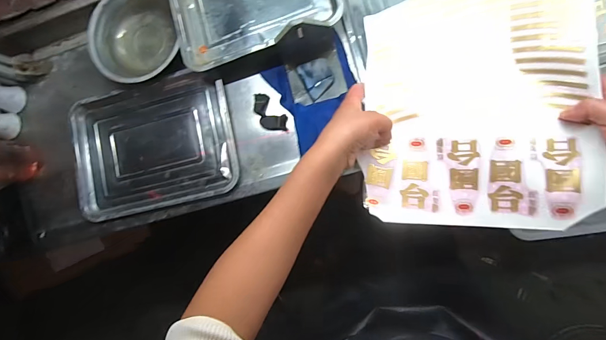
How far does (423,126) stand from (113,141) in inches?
24.34

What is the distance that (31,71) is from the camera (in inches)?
27.99

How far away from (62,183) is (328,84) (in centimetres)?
66.2

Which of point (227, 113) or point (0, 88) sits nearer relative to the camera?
point (227, 113)

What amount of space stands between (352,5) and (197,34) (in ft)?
0.977

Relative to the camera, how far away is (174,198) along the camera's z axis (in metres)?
0.649

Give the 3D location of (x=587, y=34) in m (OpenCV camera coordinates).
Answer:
(0.302, -0.144, 0.352)

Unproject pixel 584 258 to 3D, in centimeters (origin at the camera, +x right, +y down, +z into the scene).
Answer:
(90.5, 28.3, 108.2)

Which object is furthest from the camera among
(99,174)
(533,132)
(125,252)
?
(125,252)

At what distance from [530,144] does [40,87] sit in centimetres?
94.5

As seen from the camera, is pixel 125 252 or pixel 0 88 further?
pixel 125 252

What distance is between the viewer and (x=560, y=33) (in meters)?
0.370

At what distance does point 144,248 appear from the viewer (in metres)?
1.485

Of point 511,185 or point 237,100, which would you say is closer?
point 511,185

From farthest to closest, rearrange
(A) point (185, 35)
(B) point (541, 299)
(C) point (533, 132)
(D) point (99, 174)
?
1. (B) point (541, 299)
2. (D) point (99, 174)
3. (A) point (185, 35)
4. (C) point (533, 132)

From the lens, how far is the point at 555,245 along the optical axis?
113.7cm

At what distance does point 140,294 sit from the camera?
1.588 m

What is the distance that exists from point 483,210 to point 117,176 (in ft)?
2.197

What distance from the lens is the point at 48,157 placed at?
754 millimetres

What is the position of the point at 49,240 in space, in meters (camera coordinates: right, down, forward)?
(-0.586, 0.162, 0.755)

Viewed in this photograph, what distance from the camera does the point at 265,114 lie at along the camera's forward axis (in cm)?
62.5

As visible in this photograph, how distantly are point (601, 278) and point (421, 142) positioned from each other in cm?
108.2

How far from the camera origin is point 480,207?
39.8 cm
